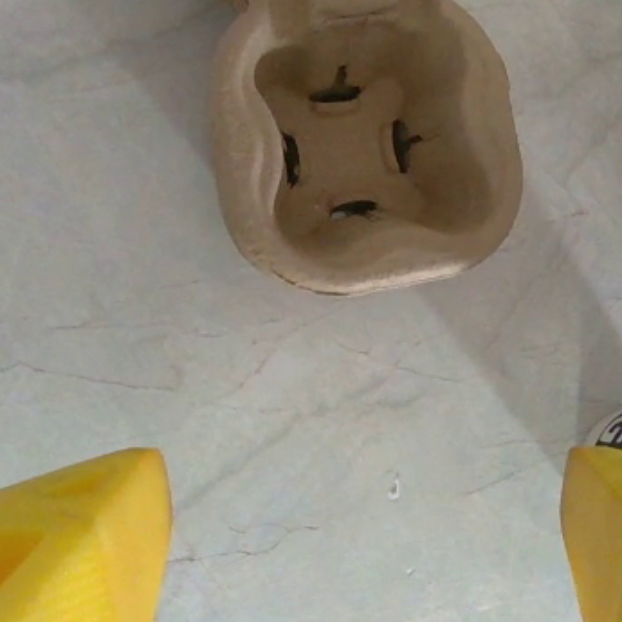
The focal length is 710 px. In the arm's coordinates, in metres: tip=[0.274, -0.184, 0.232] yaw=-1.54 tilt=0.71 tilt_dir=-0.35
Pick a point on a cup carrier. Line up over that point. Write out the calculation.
Cup carrier: at (341, 71)
Going straight down, the gripper lands at: (207, 399)
Gap right in the image ~ 0.041 m
Gap up in the image ~ 0.125 m
Image right, in the arm's axes = (cos(yaw), sin(yaw)) = (cos(-1.54), sin(-1.54)) = (0.031, -1.000)
Image up, in the arm's axes = (-sin(yaw), cos(yaw)) = (1.000, 0.031)
Move = gap right * image right + gap up * image up = 0.041 * (0.031, -1.000) + 0.125 * (1.000, 0.031) = (0.126, -0.037) m
Goal = tip + move = (0.274, -0.184) + (0.126, -0.037) = (0.400, -0.221) m
Length of the move = sqrt(0.126**2 + (-0.037)**2) = 0.131 m
Lined up to begin with (within 0.02 m)? 0.131 >= 0.02, so no
